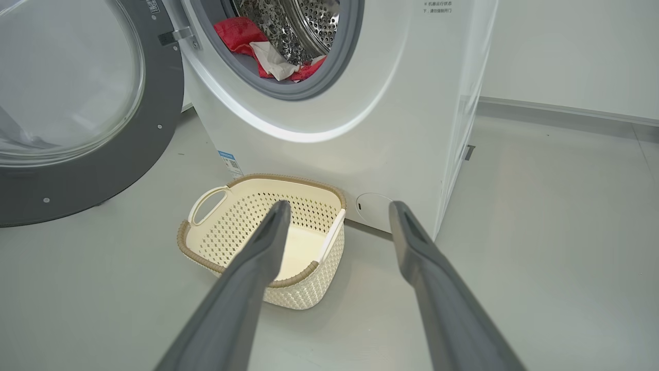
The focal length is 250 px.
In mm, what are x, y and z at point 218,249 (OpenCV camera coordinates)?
(-223, 91, 508)

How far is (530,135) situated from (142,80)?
3.167ft

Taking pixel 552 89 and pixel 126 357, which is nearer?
pixel 126 357

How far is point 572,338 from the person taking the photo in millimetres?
333

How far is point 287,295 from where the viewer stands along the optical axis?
386mm

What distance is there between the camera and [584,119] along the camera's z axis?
0.685 m

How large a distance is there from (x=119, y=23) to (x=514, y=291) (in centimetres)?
74.8

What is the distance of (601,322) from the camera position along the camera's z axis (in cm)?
34.2

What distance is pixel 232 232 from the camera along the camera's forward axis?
0.547 meters

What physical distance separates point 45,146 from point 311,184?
0.404 metres

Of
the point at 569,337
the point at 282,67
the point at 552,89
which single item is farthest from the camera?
the point at 552,89

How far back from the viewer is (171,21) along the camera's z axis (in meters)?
0.411

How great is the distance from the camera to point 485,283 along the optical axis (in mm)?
423

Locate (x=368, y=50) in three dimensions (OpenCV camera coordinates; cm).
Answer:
(5.2, -19.6, 32.0)

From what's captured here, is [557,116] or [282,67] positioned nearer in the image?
[282,67]

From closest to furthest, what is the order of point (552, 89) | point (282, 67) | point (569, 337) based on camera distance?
point (569, 337) < point (282, 67) < point (552, 89)

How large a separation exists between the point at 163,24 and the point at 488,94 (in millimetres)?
835

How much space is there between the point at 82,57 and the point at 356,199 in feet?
1.602

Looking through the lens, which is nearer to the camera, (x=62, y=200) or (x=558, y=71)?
(x=62, y=200)

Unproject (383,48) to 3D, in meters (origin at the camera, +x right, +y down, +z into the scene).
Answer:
(0.068, -0.192, 0.308)

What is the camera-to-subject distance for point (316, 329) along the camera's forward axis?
16.05 inches

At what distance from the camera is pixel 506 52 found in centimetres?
66.0

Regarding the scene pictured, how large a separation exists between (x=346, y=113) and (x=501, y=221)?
396 mm
